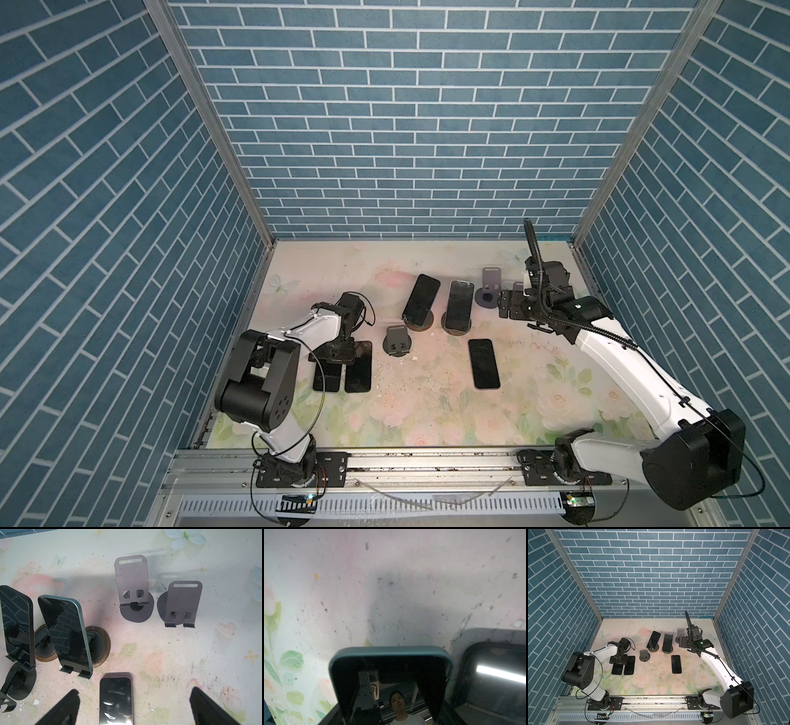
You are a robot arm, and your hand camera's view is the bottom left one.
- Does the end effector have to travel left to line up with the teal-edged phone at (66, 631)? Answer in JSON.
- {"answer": true}
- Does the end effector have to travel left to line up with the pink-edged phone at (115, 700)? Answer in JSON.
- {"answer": true}
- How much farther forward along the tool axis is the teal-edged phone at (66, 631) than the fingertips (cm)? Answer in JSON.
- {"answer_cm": 11.7}
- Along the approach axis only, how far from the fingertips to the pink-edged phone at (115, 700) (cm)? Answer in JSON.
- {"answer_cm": 10.3}
